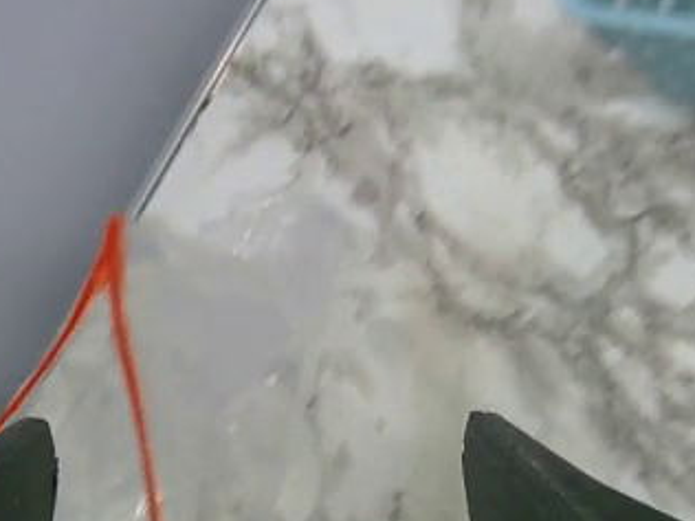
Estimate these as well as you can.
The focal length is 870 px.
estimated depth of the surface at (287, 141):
47.4cm
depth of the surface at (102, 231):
56.8cm
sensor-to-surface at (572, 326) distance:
35.6cm
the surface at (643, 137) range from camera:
36.4cm
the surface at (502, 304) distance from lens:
37.6cm
